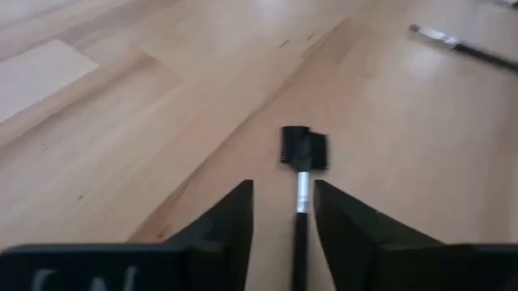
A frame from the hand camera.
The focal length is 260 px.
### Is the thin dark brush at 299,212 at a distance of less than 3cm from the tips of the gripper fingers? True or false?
true

